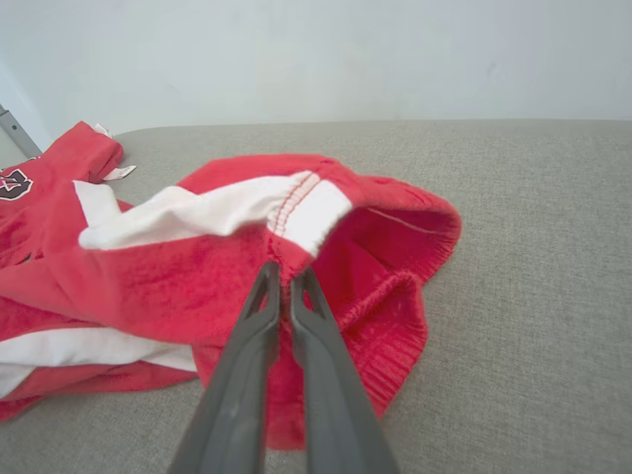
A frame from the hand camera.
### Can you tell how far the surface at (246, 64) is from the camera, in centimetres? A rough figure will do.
51 cm from the camera.

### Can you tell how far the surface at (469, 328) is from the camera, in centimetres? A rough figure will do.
15 cm from the camera.

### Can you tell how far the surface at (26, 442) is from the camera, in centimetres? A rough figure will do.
15 cm from the camera.

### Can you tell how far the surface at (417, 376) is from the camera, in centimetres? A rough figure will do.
14 cm from the camera.

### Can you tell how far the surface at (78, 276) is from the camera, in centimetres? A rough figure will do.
14 cm from the camera.

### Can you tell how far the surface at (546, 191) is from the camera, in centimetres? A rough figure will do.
20 cm from the camera.

